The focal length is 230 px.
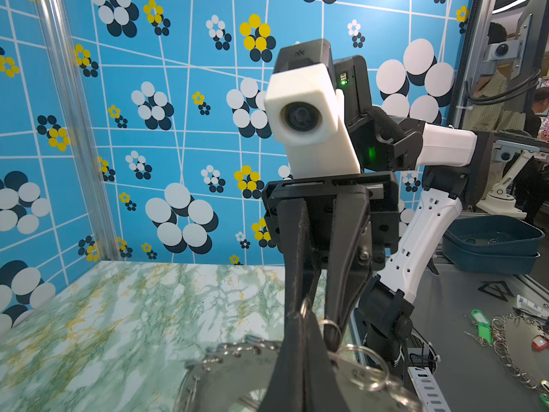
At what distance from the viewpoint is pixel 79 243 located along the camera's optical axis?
2.373 feet

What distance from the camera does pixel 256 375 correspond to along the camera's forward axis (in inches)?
4.10

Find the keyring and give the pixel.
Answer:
(228, 374)

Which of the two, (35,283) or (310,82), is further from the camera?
(35,283)

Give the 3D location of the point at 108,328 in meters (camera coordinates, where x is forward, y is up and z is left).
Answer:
(0.545, -0.238, 0.342)

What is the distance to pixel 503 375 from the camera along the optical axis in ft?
1.321

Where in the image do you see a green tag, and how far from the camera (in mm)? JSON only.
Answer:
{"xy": [482, 328], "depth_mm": 477}

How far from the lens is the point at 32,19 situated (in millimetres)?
547

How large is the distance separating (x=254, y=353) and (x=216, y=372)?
0.021 metres

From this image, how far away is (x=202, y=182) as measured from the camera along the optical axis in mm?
712

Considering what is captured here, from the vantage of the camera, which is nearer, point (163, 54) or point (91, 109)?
point (163, 54)

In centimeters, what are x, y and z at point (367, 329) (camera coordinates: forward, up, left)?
(50.3, -25.3, -20.8)

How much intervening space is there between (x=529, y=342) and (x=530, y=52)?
0.565 meters

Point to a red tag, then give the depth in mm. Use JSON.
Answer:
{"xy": [540, 343], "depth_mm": 439}

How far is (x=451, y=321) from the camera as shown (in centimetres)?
50.9

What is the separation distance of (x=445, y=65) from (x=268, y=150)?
0.513 metres

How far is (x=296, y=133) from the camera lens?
5.03 inches

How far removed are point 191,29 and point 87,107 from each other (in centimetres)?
34.4

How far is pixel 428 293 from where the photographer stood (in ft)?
1.931

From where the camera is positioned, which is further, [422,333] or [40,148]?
[40,148]
